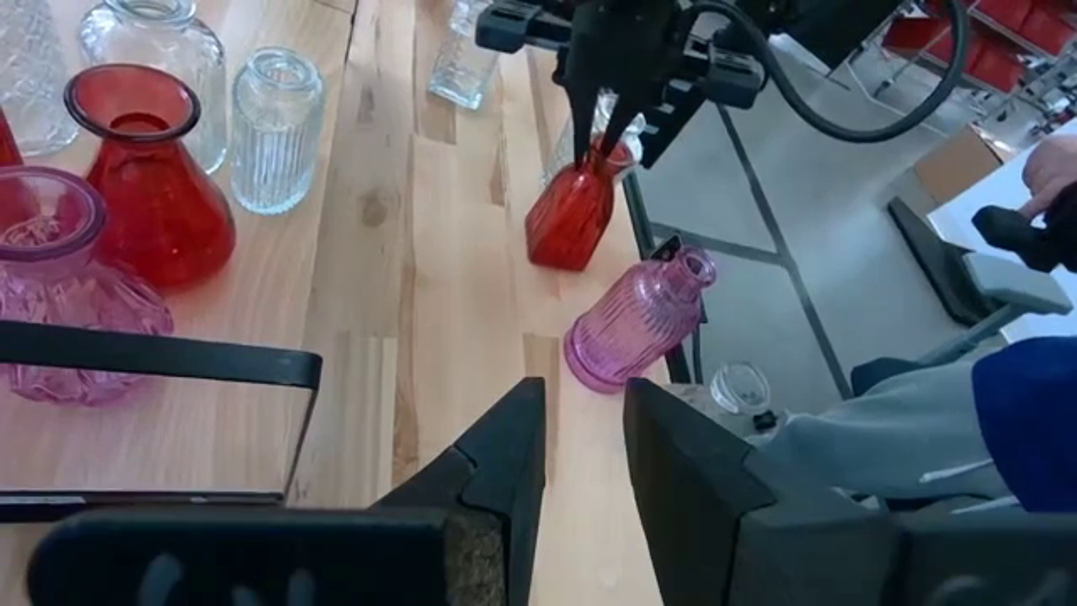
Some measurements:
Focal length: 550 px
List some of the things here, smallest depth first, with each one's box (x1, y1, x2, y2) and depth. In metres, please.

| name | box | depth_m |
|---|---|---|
| black metal frame | [0, 322, 323, 524] | 0.129 |
| pink glass vase | [0, 167, 173, 406] | 0.171 |
| clear glass jar | [79, 0, 227, 173] | 0.251 |
| clear glass bottle | [231, 47, 325, 214] | 0.286 |
| clear glass jar | [710, 362, 771, 416] | 0.329 |
| pink glass bottle | [564, 247, 717, 394] | 0.356 |
| cardboard box | [914, 126, 1018, 210] | 3.280 |
| red chair | [968, 39, 1025, 93] | 3.905 |

